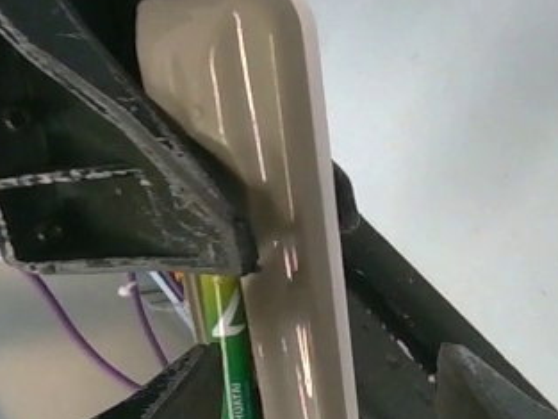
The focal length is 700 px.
1. Camera distance of the surface at (x=155, y=63)?
Options: 15 cm | 26 cm
15 cm
2. In terms of distance from the camera, does the surface at (x=262, y=302) exceed the surface at (x=24, y=298)?
Options: No | Yes
No
3. Judging from the image, how far is the surface at (x=209, y=68) from the surface at (x=24, y=298)?
Options: 62 cm | 29 cm
62 cm
4. Tell me which of the surface at (x=332, y=104) and the surface at (x=209, y=68) is more distant from the lens.
Options: the surface at (x=332, y=104) | the surface at (x=209, y=68)
the surface at (x=332, y=104)
